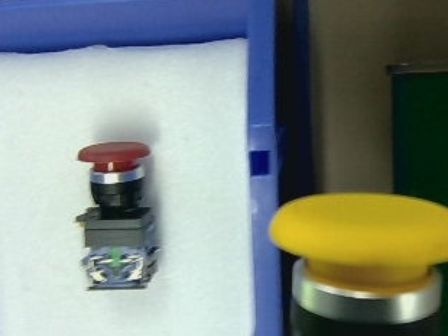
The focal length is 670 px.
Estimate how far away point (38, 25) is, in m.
0.358
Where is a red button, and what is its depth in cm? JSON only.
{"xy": [109, 157], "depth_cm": 35.2}
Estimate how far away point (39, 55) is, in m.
0.380
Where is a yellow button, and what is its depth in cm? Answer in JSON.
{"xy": [359, 239], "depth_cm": 13.8}
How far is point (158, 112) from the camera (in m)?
0.384
